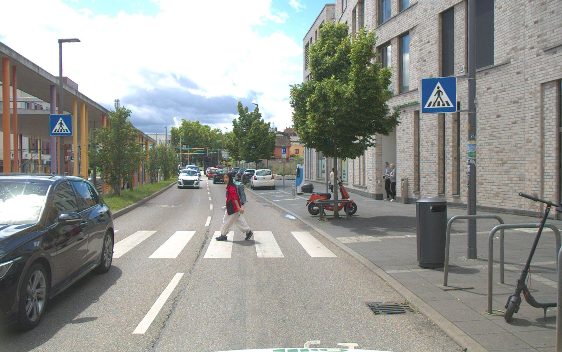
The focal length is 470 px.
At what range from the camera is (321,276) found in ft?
23.4

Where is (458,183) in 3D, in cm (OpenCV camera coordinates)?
(638, 36, 1743)

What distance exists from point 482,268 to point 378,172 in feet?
53.3

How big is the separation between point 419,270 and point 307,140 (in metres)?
8.49

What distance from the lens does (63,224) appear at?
517 centimetres

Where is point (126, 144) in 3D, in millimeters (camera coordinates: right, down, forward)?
(-7377, -1254, 21948)

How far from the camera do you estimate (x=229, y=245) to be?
33.3 feet

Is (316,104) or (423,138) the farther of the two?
(423,138)

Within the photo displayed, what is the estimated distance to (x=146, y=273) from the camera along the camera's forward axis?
7260 millimetres

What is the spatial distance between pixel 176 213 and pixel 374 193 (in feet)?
34.2

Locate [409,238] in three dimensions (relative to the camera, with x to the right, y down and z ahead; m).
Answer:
(2.79, 1.40, 10.64)

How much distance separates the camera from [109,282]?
6.59 m

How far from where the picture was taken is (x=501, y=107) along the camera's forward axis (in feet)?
49.3

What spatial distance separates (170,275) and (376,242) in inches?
187

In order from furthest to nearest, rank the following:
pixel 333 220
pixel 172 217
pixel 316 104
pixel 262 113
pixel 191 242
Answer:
pixel 262 113 > pixel 172 217 > pixel 333 220 > pixel 316 104 > pixel 191 242

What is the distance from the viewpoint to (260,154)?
131 feet

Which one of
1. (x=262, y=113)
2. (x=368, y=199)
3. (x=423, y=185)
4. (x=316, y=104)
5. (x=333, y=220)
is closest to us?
(x=316, y=104)

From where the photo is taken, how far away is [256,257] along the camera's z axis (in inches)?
338

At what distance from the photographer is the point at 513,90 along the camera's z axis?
47.7ft

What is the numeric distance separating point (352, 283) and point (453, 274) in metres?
1.48

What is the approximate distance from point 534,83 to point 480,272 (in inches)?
345

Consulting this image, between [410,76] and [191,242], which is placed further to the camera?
[410,76]

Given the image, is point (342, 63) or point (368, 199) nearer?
point (342, 63)
